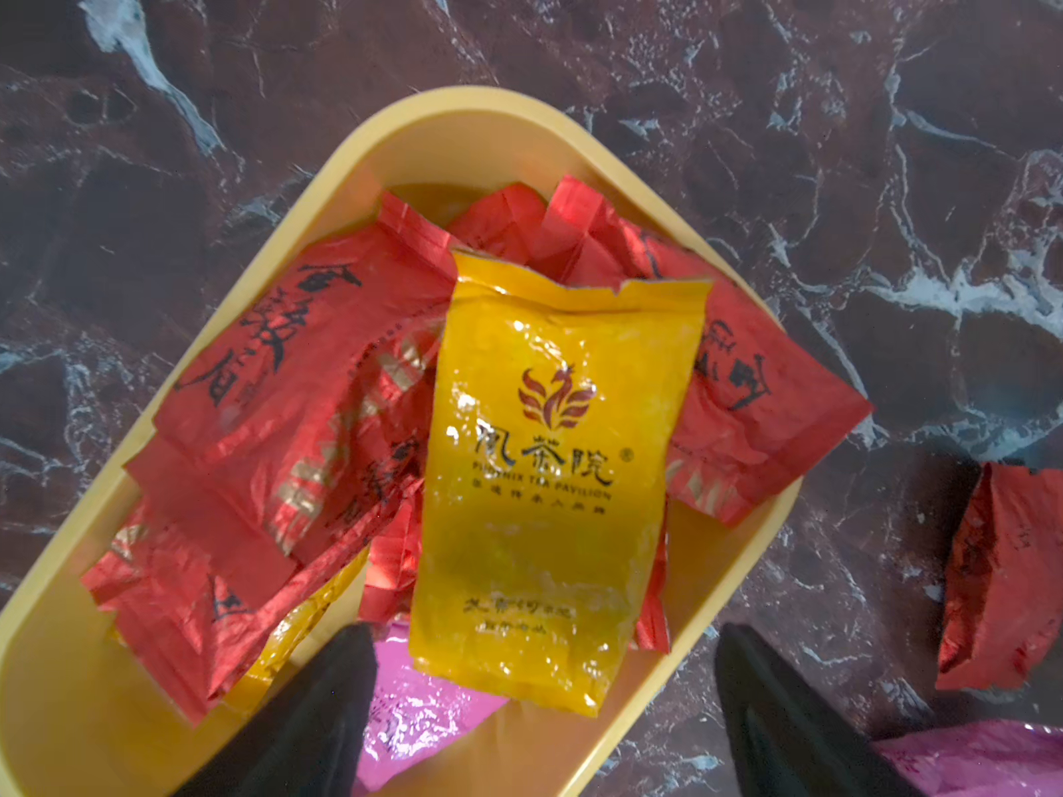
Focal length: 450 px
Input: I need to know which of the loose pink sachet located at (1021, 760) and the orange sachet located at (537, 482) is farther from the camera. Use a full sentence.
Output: Comparing the orange sachet located at (537, 482) and the loose pink sachet located at (1021, 760), the more distant object is the loose pink sachet.
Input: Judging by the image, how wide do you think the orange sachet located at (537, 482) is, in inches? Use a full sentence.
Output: The width of the orange sachet located at (537, 482) is 2.1 inches.
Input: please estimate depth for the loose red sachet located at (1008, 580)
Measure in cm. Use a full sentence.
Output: From the viewpoint of this photo, the loose red sachet located at (1008, 580) is 19.5 centimeters away.
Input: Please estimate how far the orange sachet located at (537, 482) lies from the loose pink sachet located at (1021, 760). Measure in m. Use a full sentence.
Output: The loose pink sachet located at (1021, 760) lies at a distance from the orange sachet located at (537, 482) of about 0.268 meters.
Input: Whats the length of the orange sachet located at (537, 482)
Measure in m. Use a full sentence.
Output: The object referred to as the orange sachet located at (537, 482) is roughly 0.101 meters long.
